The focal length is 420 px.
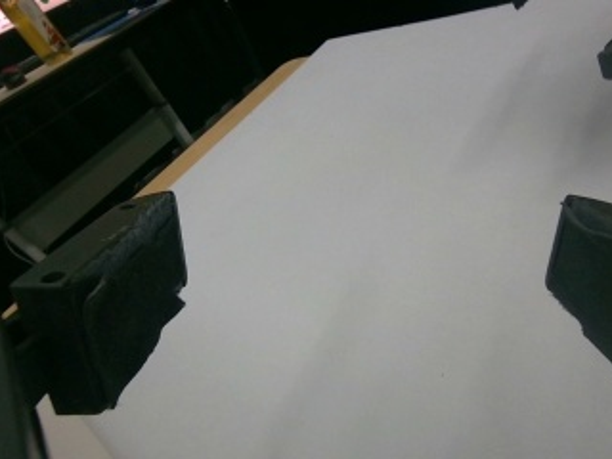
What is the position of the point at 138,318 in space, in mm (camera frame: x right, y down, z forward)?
(-31, 17, 80)

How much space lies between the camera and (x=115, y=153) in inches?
68.91

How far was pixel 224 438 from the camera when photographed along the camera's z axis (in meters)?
0.213

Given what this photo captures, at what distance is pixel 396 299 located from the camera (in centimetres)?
23.1

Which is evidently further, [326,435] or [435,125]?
[435,125]

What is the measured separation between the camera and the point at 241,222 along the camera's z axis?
35.5cm

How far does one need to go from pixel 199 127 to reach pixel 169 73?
329mm

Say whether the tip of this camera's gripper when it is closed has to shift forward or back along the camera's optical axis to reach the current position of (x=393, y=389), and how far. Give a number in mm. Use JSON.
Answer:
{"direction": "forward", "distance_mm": 87}

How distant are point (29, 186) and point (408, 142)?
1682 mm

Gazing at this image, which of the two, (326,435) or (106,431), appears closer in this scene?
(326,435)

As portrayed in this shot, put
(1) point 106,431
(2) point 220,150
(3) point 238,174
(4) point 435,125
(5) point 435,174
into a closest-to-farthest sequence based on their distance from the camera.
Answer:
(1) point 106,431 < (5) point 435,174 < (4) point 435,125 < (3) point 238,174 < (2) point 220,150

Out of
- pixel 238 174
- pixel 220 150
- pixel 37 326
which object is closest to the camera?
pixel 37 326

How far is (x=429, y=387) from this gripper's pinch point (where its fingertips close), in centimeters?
12.0

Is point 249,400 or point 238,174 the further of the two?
point 238,174

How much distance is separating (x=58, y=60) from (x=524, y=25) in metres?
1.258

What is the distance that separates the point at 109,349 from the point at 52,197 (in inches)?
70.29

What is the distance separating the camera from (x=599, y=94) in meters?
0.287

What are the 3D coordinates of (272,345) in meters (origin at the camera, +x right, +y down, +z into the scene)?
(-0.019, 0.067, 0.244)

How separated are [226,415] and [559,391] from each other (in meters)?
0.161

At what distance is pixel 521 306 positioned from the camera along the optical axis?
0.195 m

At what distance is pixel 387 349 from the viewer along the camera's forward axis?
0.211 m

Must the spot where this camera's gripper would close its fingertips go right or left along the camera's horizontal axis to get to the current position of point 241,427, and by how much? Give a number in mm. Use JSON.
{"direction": "left", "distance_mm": 45}

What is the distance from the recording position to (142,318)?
81 millimetres

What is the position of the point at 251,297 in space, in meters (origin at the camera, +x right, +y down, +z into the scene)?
(-0.036, 0.045, 0.282)

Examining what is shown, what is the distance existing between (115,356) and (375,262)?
0.200 metres

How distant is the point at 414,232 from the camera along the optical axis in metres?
0.264

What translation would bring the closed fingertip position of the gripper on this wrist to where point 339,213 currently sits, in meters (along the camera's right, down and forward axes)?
(0.013, -0.008, 0.203)
